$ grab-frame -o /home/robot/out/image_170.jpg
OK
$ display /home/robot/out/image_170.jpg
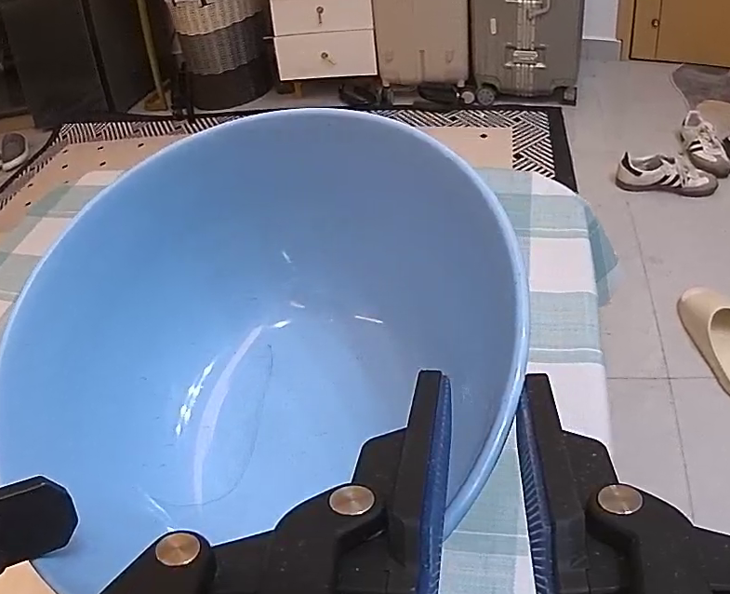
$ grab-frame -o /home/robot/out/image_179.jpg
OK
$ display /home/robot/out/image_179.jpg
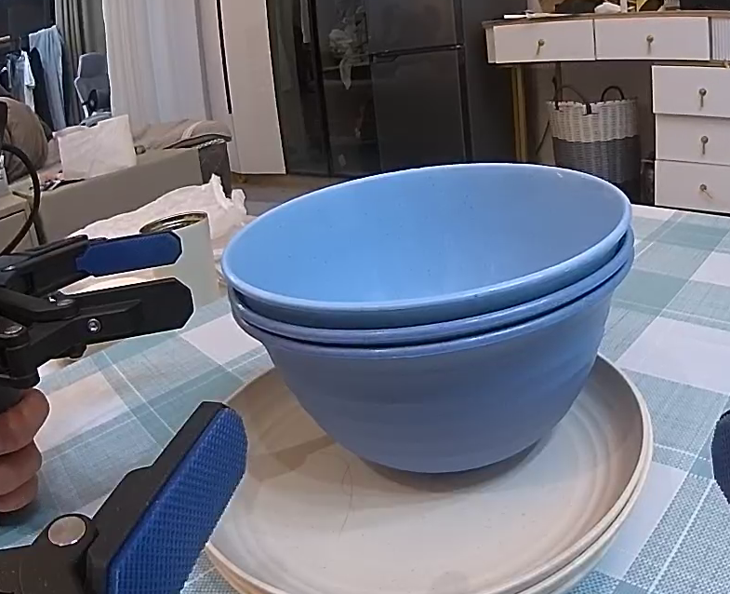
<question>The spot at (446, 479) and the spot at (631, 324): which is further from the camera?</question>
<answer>The spot at (631, 324).</answer>
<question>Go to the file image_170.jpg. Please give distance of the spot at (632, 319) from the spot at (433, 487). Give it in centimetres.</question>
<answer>111.2 centimeters.</answer>
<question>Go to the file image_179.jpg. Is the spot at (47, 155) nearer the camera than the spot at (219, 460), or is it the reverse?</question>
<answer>The spot at (219, 460).</answer>
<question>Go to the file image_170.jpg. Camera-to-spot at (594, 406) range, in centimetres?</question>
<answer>38.7 centimeters.</answer>
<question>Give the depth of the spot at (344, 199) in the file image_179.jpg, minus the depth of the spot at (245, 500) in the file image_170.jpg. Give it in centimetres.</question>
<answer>12.9 centimeters.</answer>
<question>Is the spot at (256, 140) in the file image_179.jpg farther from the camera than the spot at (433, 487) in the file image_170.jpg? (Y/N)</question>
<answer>Y.</answer>
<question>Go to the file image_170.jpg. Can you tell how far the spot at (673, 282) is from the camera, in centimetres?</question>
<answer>111.7 centimeters.</answer>
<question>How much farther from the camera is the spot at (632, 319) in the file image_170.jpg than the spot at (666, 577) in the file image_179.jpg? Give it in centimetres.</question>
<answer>87.5 centimeters.</answer>
